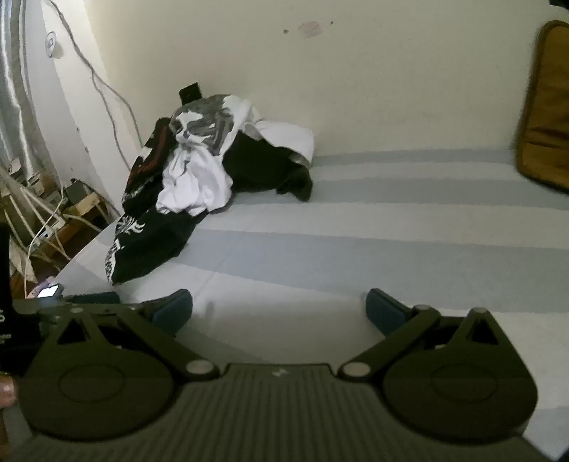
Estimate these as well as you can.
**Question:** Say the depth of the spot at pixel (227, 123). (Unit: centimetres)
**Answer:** ~32.1 cm

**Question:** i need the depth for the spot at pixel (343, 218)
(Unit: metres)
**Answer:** ~0.224 m

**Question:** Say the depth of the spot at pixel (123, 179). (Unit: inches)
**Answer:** ~23.6 in

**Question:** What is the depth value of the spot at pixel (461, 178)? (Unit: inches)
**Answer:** ~8.5 in

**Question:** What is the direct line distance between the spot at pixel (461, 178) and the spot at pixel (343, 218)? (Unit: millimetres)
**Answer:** ~134 mm

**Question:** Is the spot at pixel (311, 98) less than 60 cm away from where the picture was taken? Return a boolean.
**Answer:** True

